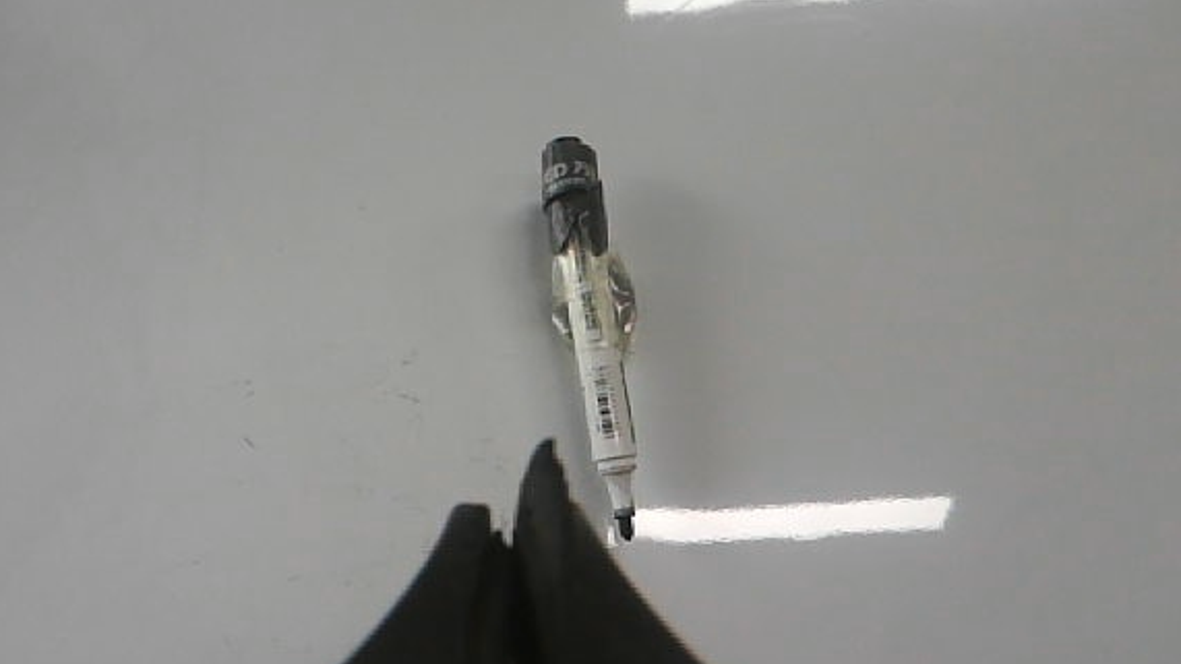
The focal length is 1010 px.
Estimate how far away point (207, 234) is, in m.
0.370
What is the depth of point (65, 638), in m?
0.339
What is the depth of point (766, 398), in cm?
34.8
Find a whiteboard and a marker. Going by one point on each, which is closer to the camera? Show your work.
Whiteboard: at (170, 203), depth: about 37.3 cm
Marker: at (592, 336), depth: about 33.2 cm
Comparison: 33.2 < 37.3
Closer: marker
